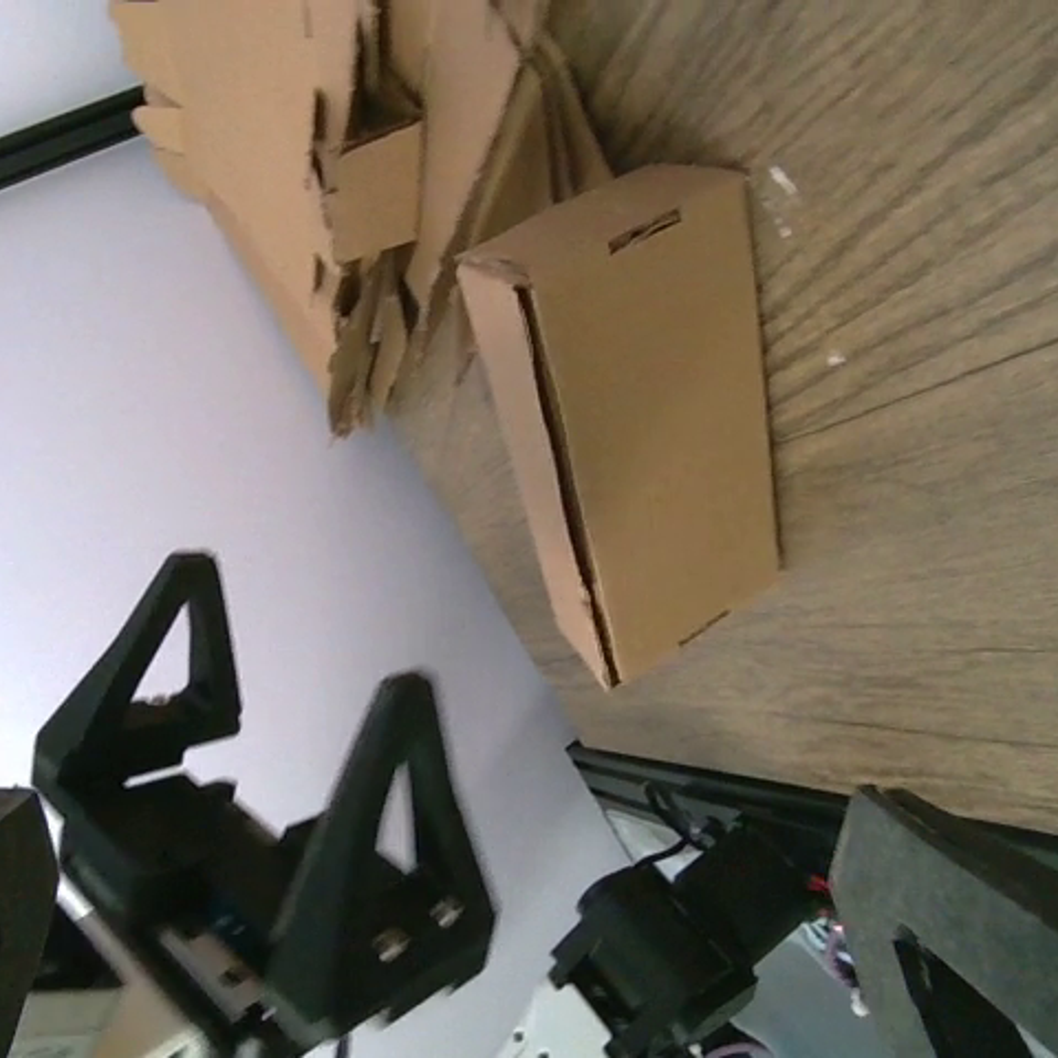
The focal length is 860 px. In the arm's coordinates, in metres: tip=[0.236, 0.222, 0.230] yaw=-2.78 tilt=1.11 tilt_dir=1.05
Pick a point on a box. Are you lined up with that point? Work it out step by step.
Box: at (616, 318)
Where the gripper would land, going straight down: right of the image
Gap right in the image ≈ -0.126 m
Gap up in the image ≈ -0.114 m
Image right, in the arm's axes = (cos(yaw), sin(yaw)) = (cos(-2.78), sin(-2.78)) = (-0.935, -0.354)
Image up, in the arm's axes = (-sin(yaw), cos(yaw)) = (0.354, -0.935)
Move = gap right × image right + gap up × image up = -0.126 × (-0.935, -0.354) + (-0.114) × (0.354, -0.935) = (0.077, 0.151) m
Goal = tip + move = (0.236, 0.222) + (0.077, 0.151) = (0.313, 0.373) m
Length of the move = √(0.077² + 0.151²) = 0.169 m
Lined up (within 0.02 m)? 0.169 ≥ 0.02, so no
